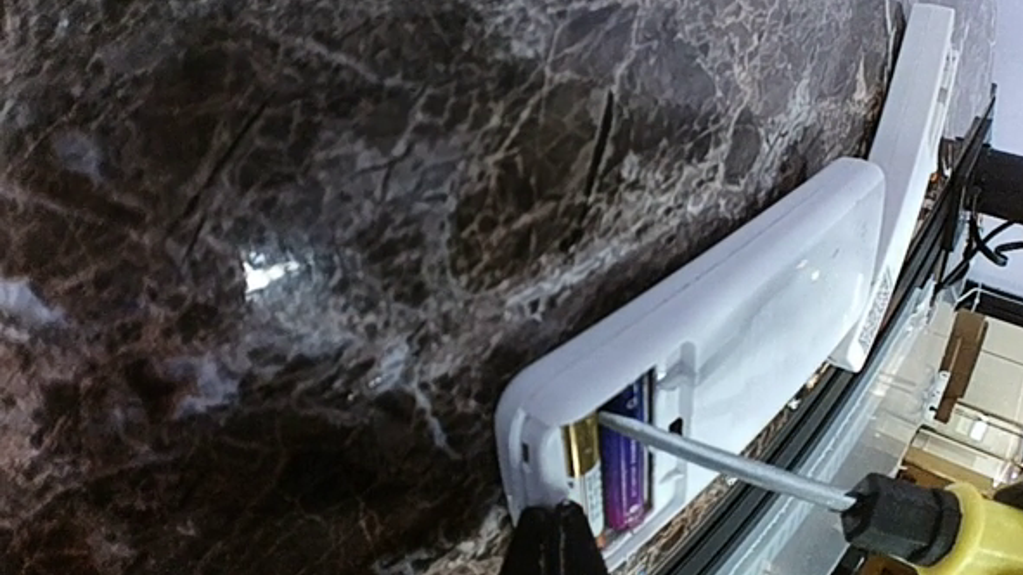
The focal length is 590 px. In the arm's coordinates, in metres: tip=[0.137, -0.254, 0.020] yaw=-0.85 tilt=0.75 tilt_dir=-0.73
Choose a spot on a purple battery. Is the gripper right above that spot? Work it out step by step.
Purple battery: at (625, 470)
Where the gripper would land: (506, 491)
Error right in the image ≈ 0.016 m
Error up in the image ≈ 0.005 m
Image right, in the arm's axes = (cos(yaw), sin(yaw)) = (cos(-0.85), sin(-0.85)) = (0.660, -0.751)
Image up, in the arm's axes = (-sin(yaw), cos(yaw)) = (0.751, 0.660)
Move = error right × image right + error up × image up = 0.016 × (0.660, -0.751) + 0.005 × (0.751, 0.660) = (0.014, -0.009) m
Goal = tip + move = (0.137, -0.254) + (0.014, -0.009) = (0.151, -0.263) m
Distance to move = √(0.014² + (-0.009)²) = 0.017 m
Lined up (within 0.02 m)? 0.017 < 0.02, so yes
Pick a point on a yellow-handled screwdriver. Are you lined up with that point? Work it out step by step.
Yellow-handled screwdriver: at (959, 536)
Where the gripper would land: (506, 491)
Error right in the image ≈ 0.035 m
Error up in the image ≈ 0.007 m (measured parallel to the ground, though from here the point appears below the landing spot)
Image right, in the arm's axes = (cos(yaw), sin(yaw)) = (cos(-0.85), sin(-0.85)) = (0.660, -0.751)
Image up, in the arm's axes = (-sin(yaw), cos(yaw)) = (0.751, 0.660)
Move = error right × image right + error up × image up = 0.035 × (0.660, -0.751) + 0.007 × (0.751, 0.660) = (0.028, -0.022) m
Goal = tip + move = (0.137, -0.254) + (0.028, -0.022) = (0.165, -0.276) m
Distance to move = √(0.028² + (-0.022)²) = 0.036 m
Lined up (within 0.02 m)? 0.036 ≥ 0.02, so no
